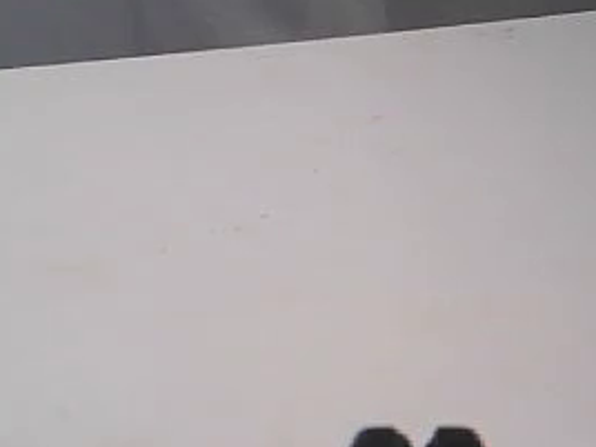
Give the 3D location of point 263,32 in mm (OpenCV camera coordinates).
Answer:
(-26, -150, 872)

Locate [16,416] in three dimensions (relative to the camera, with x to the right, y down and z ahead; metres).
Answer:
(-0.103, 0.072, 0.415)

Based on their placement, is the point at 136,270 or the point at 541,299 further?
the point at 136,270

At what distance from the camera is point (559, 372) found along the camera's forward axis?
400 millimetres

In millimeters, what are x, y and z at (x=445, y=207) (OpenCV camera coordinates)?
(69, -7, 510)

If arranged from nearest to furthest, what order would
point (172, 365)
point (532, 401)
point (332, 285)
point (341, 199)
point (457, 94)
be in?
point (532, 401), point (172, 365), point (332, 285), point (341, 199), point (457, 94)

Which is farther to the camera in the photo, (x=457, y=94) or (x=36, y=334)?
(x=457, y=94)

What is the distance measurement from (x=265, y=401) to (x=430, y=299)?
8.7cm

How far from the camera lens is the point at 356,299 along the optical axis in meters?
0.455

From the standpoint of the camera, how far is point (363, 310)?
44.8 cm

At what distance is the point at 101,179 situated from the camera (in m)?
0.569

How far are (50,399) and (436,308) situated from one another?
6.08 inches

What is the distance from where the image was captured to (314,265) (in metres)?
0.480

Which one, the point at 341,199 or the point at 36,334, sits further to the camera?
the point at 341,199

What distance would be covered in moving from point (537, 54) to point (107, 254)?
0.294 m

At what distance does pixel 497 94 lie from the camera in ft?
1.996

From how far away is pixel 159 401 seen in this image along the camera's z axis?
41.3cm

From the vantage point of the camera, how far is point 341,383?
0.410 metres

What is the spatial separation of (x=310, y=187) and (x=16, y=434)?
0.195 meters

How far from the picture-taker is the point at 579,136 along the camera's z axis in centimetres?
55.8

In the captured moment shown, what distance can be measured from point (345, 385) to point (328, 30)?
518 mm

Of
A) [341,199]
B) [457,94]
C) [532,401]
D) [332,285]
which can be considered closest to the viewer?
[532,401]

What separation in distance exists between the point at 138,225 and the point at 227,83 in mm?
161
